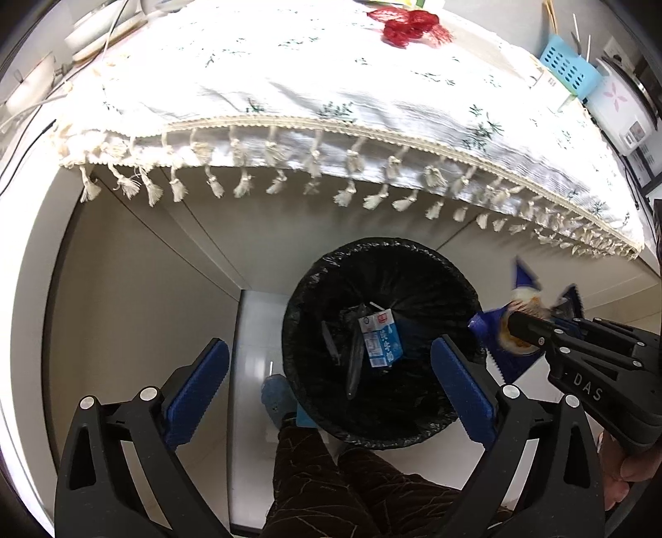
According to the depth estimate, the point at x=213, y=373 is 8.9 centimeters from the camera.
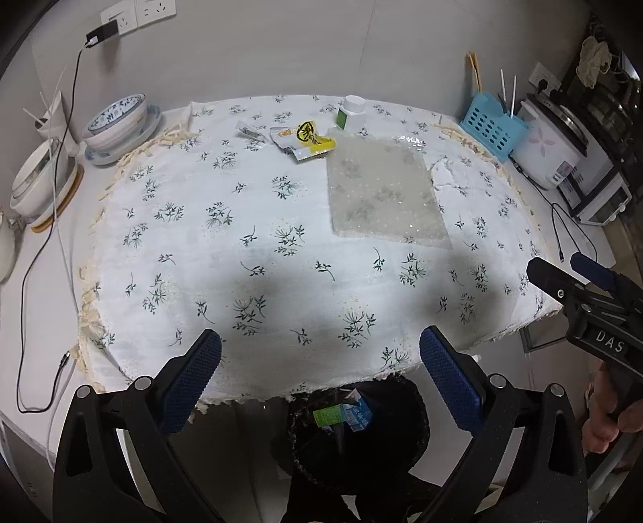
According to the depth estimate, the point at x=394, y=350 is 24.8 centimeters from the camera.
